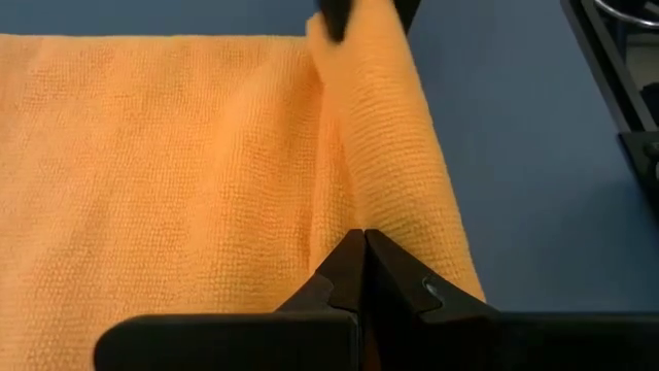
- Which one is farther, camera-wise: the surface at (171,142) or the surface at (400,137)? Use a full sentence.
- Between the surface at (171,142) and the surface at (400,137), the greater distance from the camera belongs to the surface at (171,142).
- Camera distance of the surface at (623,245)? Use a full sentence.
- The estimated depth of the surface at (623,245) from the camera is 12.4 centimeters.
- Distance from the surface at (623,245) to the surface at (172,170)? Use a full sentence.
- The direct distance between the surface at (172,170) and the surface at (623,245) works out to 17.2 centimeters.
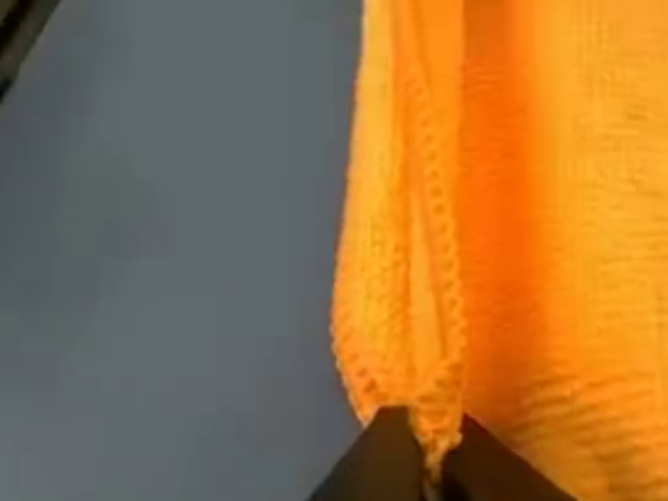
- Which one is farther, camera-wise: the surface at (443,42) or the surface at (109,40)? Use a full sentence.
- Between the surface at (443,42) and the surface at (109,40), the greater distance from the camera belongs to the surface at (109,40).
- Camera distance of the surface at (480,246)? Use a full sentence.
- The estimated depth of the surface at (480,246) from the camera is 12.9 centimeters.
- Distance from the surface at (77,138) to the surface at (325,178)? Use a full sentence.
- The direct distance between the surface at (325,178) and the surface at (77,138) works out to 5.6 centimeters.
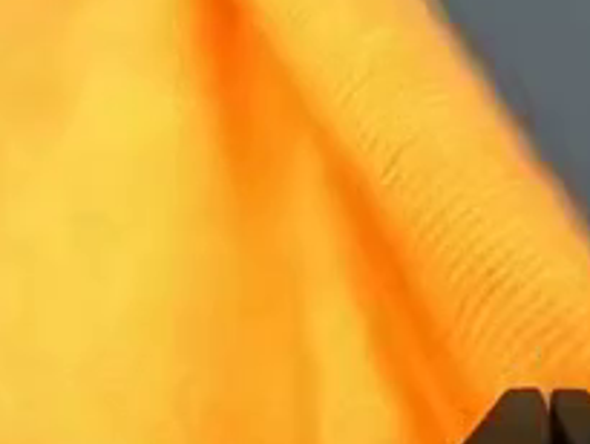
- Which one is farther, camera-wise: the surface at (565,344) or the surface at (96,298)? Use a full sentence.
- Between the surface at (565,344) and the surface at (96,298), the greater distance from the camera belongs to the surface at (96,298).
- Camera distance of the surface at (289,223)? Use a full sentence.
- The estimated depth of the surface at (289,223) from the camera is 14.0 centimeters.
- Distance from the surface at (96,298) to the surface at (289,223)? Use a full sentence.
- The direct distance between the surface at (289,223) and the surface at (96,298) works out to 3.0 centimeters.
